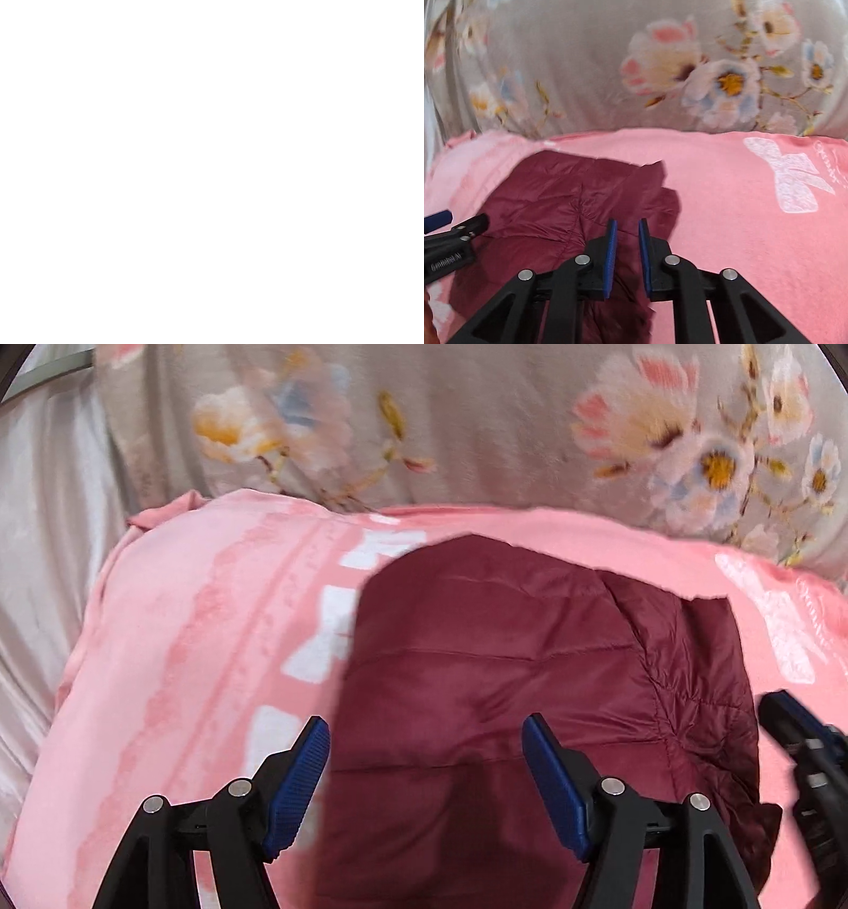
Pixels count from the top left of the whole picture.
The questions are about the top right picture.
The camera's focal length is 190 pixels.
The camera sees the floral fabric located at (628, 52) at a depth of 334 mm.
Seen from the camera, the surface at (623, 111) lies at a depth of 447 mm.
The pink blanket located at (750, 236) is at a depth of 218 mm.
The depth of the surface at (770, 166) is 342 mm.
